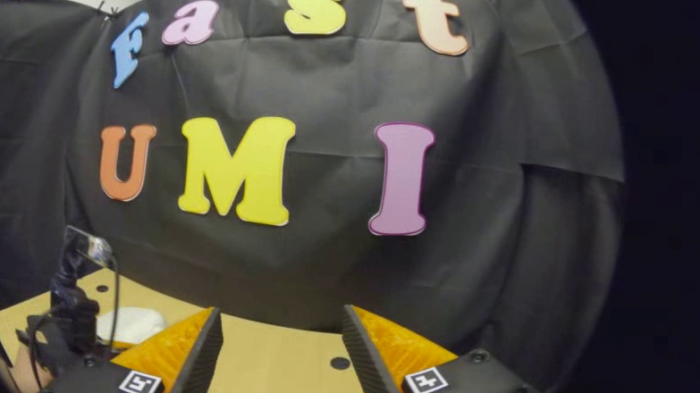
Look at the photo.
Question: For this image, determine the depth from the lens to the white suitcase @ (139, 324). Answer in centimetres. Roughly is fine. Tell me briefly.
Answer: Estimated at 59 cm.

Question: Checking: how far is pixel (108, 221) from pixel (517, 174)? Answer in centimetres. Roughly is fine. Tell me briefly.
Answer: Estimated: 141 cm.

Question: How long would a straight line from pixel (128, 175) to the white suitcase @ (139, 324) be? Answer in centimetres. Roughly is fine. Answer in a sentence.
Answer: I get 58 cm.

